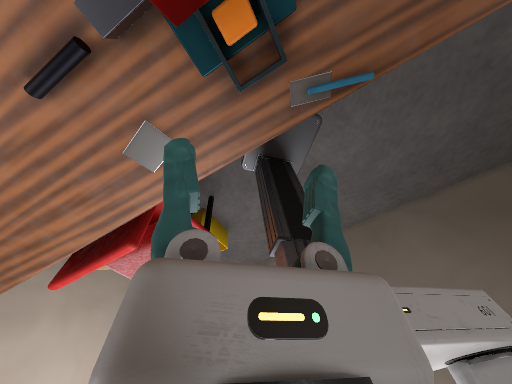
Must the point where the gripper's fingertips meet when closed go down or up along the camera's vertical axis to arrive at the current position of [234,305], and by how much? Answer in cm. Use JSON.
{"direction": "down", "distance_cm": 4.3}

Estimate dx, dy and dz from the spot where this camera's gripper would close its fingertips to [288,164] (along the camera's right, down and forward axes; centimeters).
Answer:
(21.2, -16.2, 108.8)

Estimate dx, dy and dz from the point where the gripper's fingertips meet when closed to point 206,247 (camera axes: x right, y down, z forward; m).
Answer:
(-0.016, 0.037, -0.057)

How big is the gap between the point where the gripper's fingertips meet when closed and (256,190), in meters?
1.54

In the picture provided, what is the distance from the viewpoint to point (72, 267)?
35.25 inches

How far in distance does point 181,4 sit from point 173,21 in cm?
2.7

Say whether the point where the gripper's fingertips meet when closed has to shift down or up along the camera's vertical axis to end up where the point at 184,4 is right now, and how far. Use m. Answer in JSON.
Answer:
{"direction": "up", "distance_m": 0.234}

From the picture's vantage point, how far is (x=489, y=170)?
1.77 metres

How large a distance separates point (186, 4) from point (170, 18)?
2.9 cm

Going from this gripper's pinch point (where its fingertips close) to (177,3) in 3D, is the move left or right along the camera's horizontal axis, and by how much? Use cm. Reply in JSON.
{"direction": "left", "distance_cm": 10.1}

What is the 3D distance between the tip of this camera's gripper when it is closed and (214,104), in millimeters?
337

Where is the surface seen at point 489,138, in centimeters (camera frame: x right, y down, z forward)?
(196.4, -45.0, 156.5)

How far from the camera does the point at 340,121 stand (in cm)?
135.2

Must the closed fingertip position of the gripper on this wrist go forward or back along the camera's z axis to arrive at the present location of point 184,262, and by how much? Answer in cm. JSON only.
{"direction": "back", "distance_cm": 7.5}

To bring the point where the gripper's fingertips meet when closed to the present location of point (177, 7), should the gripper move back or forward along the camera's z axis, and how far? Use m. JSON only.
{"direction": "forward", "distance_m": 0.126}

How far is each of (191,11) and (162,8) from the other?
48 millimetres

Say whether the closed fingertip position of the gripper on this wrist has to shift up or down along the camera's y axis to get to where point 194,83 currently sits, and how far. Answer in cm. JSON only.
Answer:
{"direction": "up", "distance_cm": 20.0}

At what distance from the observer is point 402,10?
13.16 inches

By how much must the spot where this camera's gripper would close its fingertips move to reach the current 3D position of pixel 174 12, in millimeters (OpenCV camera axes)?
(-110, -226, 131)

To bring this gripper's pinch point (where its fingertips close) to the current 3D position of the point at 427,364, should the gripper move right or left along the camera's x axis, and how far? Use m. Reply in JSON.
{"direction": "right", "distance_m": 0.040}
